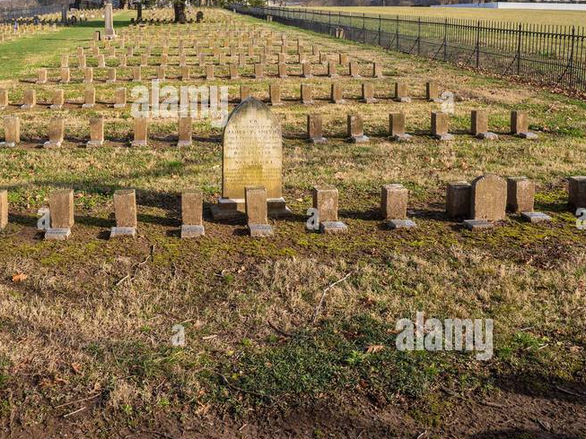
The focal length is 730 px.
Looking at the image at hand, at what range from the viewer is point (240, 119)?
760cm

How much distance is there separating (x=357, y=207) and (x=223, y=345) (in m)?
3.52

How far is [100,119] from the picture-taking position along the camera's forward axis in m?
10.9

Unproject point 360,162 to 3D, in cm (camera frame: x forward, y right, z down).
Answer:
(1001, 89, -78)

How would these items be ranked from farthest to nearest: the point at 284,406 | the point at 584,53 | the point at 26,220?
the point at 584,53, the point at 26,220, the point at 284,406

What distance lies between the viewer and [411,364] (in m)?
4.66

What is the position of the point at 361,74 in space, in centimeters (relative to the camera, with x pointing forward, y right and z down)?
(1992, 183, -395)

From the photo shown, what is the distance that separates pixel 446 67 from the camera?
23.0 meters

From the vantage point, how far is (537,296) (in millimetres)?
5712

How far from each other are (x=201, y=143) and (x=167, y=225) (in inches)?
162

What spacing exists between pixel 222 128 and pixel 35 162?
3622 millimetres

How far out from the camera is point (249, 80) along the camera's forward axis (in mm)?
18902

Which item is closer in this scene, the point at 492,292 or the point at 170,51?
the point at 492,292

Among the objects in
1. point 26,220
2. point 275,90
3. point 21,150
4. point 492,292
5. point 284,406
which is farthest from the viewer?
point 275,90

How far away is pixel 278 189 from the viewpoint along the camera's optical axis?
7.87 metres

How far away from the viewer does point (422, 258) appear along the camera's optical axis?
643 cm

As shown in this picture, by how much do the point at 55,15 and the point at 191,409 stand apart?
58.8 meters

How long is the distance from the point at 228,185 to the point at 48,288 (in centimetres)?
273

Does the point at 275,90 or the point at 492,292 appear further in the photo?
the point at 275,90

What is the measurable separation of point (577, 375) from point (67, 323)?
3175 mm

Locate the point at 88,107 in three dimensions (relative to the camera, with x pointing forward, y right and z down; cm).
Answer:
(1411, -411, -224)

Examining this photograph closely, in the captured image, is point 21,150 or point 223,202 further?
point 21,150

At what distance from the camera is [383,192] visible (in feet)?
24.4
